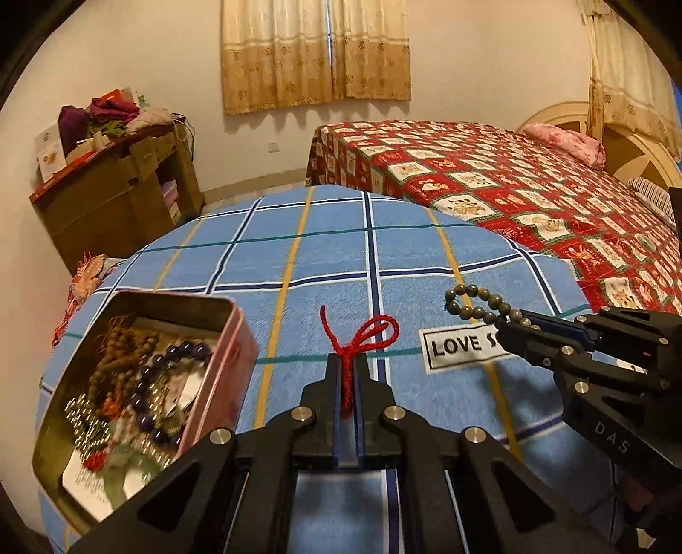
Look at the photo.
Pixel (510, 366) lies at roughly 15.8cm from the camera.
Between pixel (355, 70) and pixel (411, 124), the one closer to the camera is pixel (411, 124).
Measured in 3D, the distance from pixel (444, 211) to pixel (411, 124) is 98.2cm.
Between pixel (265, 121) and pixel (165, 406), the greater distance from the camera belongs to pixel (265, 121).
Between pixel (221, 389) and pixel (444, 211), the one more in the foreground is pixel (221, 389).
